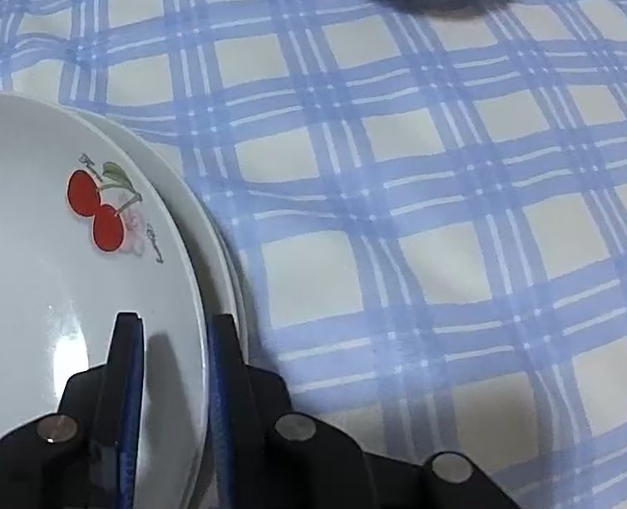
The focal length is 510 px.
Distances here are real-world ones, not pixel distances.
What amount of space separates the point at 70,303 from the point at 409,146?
0.133 meters

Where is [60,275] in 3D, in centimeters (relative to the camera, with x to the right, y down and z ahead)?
(-7.8, 0.8, 14.6)

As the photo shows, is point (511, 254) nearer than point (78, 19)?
Yes

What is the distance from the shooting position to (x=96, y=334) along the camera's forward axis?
0.472 ft

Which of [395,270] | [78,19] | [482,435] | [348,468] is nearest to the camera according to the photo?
[348,468]

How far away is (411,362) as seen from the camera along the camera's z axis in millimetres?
152

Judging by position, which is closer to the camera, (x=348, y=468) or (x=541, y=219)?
(x=348, y=468)

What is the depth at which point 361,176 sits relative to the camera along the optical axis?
0.609 ft

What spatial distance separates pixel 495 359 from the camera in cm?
15.5

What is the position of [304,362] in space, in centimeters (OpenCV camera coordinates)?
(-0.2, 3.2, 15.3)

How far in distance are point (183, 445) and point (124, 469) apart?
0.043 m

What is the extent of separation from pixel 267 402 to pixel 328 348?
64 millimetres

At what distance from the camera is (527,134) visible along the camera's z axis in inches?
7.56

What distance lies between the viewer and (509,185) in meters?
0.183

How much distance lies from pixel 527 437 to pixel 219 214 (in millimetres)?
126

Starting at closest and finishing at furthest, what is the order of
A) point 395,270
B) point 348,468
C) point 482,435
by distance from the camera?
point 348,468, point 482,435, point 395,270

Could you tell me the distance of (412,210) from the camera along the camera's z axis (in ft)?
0.593

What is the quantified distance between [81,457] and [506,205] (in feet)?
0.526

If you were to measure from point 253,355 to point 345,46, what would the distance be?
0.138 meters

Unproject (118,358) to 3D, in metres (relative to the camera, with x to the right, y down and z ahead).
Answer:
(-0.038, 0.022, 0.096)

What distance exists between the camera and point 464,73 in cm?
20.4

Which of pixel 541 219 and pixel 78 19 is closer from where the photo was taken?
pixel 541 219

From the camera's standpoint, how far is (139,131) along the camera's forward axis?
194 millimetres
